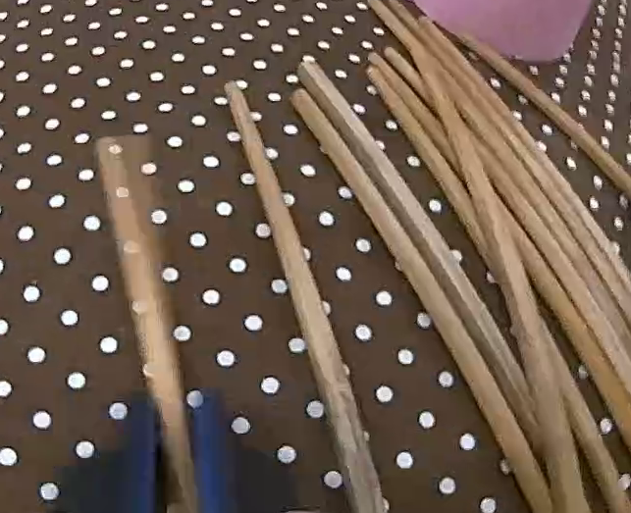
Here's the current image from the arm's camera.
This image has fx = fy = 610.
Q1. How far do you reckon the surface at (97, 72) is from the surface at (536, 342), in cm? No need to be exact.
A1. 16

Q2. nearer the camera? the surface at (395, 48) or the surface at (590, 299)
A2. surface at (590, 299)

Q3. what depth is the surface at (97, 72) at
[cm] No need to be exact.
A3. 18

Q4. Depth of the surface at (536, 342) from the viewer, in cm? No need to be exact.
A4. 15

Q5. How far into the scene is the surface at (10, 233), counting from the camera, in cm? No need to be exact.
A5. 14

Q6. If you measured straight from the surface at (557, 462) to the surface at (395, 48) with a ruler, what would you get, in cm? No need to be exact.
A6. 15

